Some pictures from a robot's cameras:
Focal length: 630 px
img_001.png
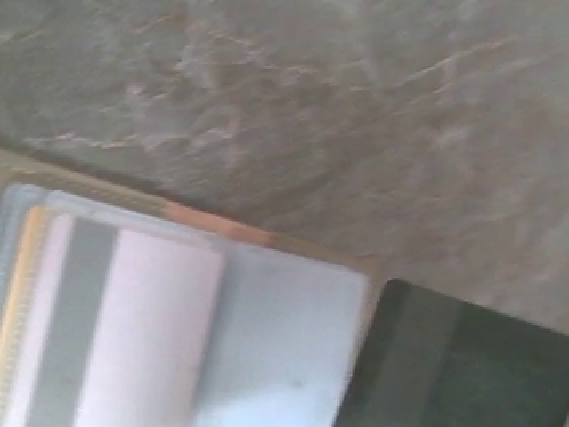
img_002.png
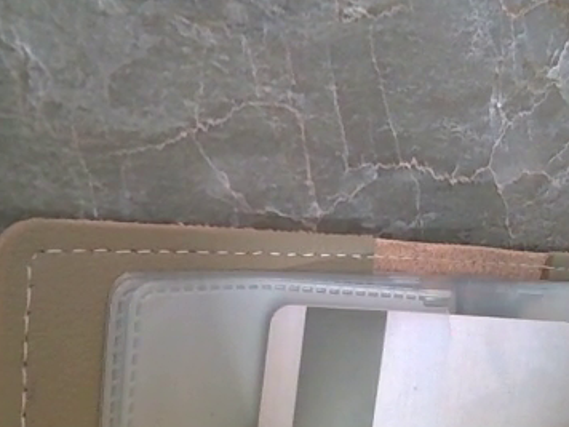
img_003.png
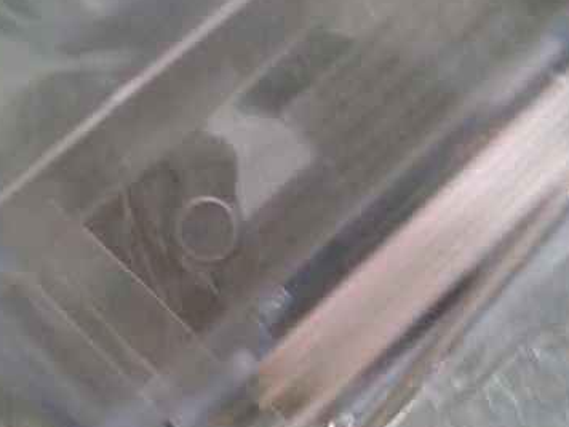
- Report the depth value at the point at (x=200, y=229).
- That's 0.115 m.
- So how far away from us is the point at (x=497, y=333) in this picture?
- The depth is 0.132 m.
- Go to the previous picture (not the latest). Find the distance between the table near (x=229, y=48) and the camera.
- Roughly 0.087 m from the viewpoint.
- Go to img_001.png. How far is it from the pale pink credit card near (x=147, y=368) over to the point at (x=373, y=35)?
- About 0.145 m, straight-line.
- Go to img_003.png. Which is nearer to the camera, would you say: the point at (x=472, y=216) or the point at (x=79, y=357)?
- The point at (x=79, y=357) is in front.
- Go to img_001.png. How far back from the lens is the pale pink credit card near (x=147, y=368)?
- Looks like 0.169 m.
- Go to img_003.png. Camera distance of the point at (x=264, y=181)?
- The point at (x=264, y=181) sits about 0.118 m away.
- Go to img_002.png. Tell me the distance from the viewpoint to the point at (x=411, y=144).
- Approximately 0.107 m.
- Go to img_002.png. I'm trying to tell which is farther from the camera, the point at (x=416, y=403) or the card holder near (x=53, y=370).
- The point at (x=416, y=403), by depth.
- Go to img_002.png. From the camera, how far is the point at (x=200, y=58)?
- Roughly 0.084 m.
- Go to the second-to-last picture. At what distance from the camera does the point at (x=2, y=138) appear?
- It's about 0.072 m away.
